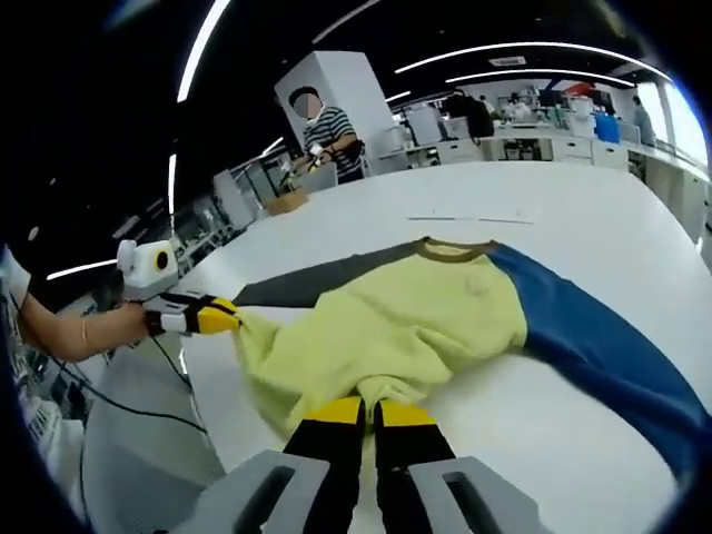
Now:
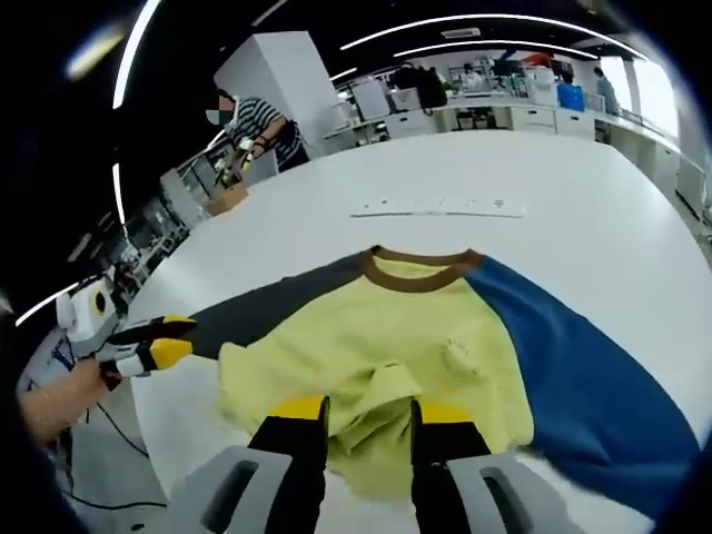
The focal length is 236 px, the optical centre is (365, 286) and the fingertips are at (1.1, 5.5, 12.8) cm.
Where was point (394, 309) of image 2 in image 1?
[436, 273]
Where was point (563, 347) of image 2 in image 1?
[554, 297]
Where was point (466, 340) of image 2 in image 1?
[484, 290]
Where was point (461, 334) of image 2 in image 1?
[480, 286]
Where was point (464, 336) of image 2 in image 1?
[482, 288]
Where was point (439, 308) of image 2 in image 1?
[467, 272]
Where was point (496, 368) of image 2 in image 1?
[503, 303]
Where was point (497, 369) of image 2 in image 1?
[504, 303]
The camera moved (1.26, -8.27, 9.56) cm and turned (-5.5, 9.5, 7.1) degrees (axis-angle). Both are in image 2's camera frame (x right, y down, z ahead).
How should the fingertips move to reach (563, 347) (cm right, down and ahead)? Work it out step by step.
Same point in image 1: (554, 297)
Lens distortion: too large to triangulate
Depth by eye: about 13.4 cm
Right of the camera: about 15.8 cm
Down from the camera: about 4.9 cm
From the fingertips = (right, down, depth) - fingertips = (15.8, 4.9, 13.4) - (1.1, 5.5, 12.8) = (14.7, -0.6, 0.6) cm
Would the fingertips close on that exact spot? no
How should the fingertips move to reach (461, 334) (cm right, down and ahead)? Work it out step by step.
Same point in image 1: (480, 286)
Lens distortion: too large to triangulate
Depth by eye: about 17.8 cm
Right of the camera: about 7.8 cm
Down from the camera: about 3.9 cm
From the fingertips = (right, down, depth) - fingertips = (7.8, 3.9, 17.8) - (1.1, 5.5, 12.8) = (6.7, -1.6, 5.0) cm
Would the fingertips close on that exact spot? no
